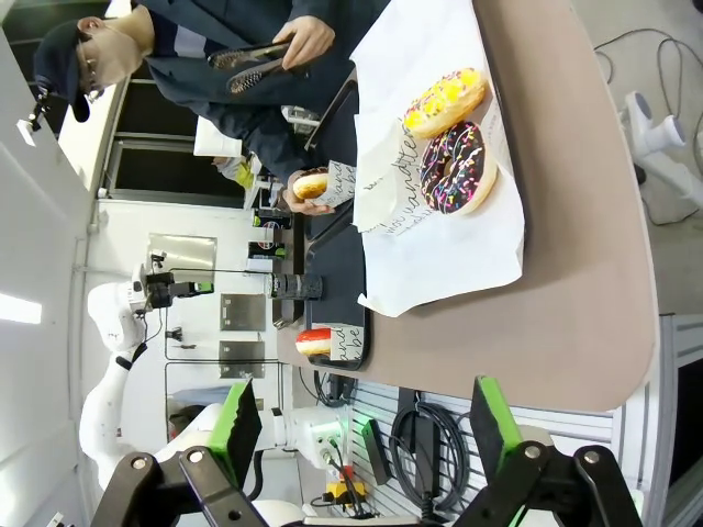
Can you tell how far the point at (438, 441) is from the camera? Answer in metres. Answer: 0.657 metres
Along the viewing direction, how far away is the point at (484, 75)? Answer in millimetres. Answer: 301 millimetres
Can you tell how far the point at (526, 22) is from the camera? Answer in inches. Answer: 11.2 inches
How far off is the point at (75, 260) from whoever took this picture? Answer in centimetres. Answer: 329.1 centimetres
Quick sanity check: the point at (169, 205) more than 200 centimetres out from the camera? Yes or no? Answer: yes
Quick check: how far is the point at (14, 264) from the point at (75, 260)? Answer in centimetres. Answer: 107.4 centimetres
